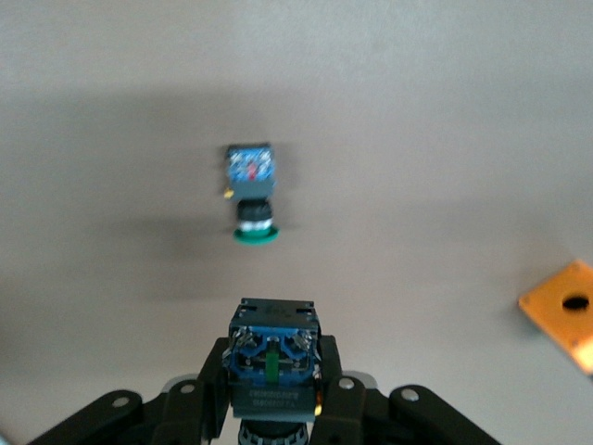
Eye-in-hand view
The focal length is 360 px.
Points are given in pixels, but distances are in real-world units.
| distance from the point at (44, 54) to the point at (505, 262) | 17.1 in |
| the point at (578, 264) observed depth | 14.2 in |
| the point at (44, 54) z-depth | 10.0 in |
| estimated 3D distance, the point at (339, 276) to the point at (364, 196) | 3.3 in |
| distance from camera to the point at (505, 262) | 14.1 in |
